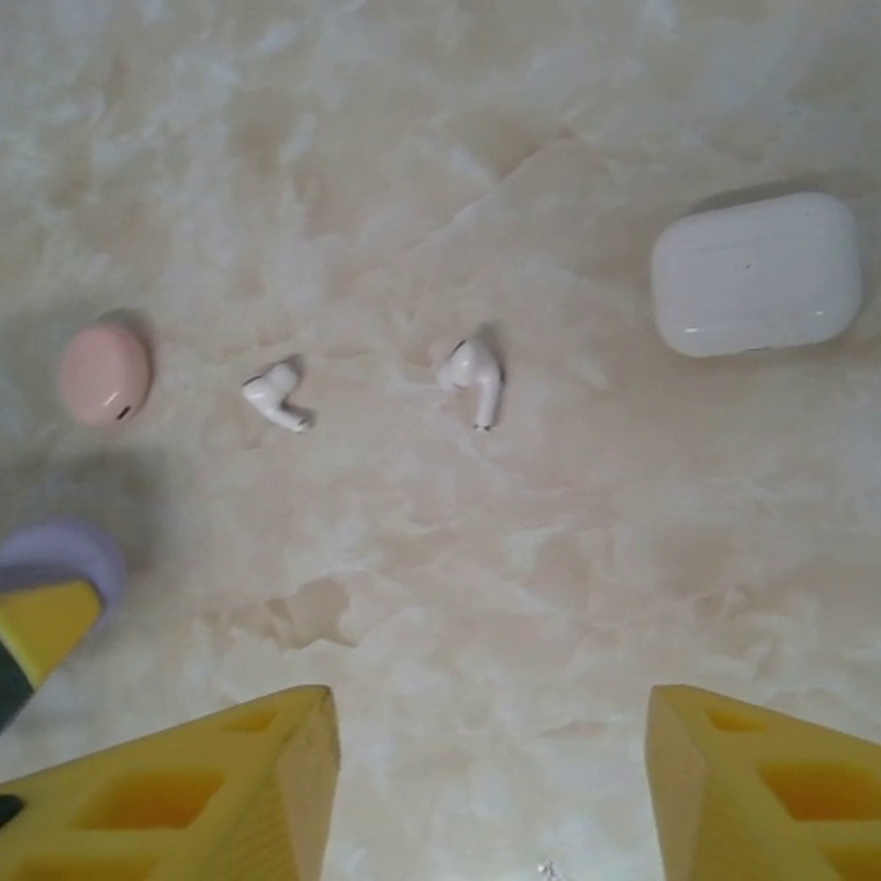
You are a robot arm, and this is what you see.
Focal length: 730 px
Compared with panning right, does panning the camera left carry less or more chance of the white charging case at (757, 274) blocking the middle of the view?
less

Of right or left, which half of the picture contains the part of the pink case at (103, 371)?
left

